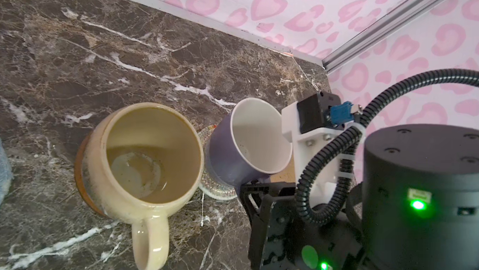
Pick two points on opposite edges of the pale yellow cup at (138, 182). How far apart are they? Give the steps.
True span ~ 8.6 cm
Edges: (82, 158), (185, 202)
Span in the image = sqrt((185 - 82)**2 + (202 - 158)**2) = 112 px
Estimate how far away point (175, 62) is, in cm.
35.2
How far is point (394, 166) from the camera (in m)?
0.100
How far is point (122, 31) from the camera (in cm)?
31.7
